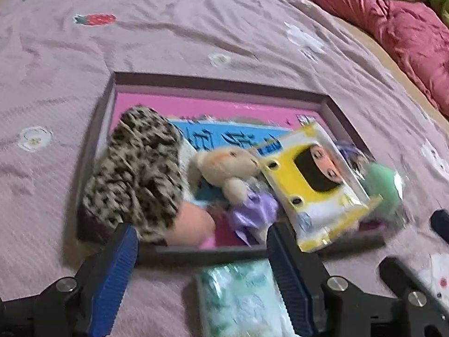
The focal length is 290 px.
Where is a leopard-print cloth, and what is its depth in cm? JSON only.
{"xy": [136, 185], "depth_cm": 18.1}
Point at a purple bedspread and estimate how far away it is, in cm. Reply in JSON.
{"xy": [19, 73], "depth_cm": 31.5}
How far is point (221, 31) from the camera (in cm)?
50.8
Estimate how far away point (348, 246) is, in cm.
22.5
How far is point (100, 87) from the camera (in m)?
0.337
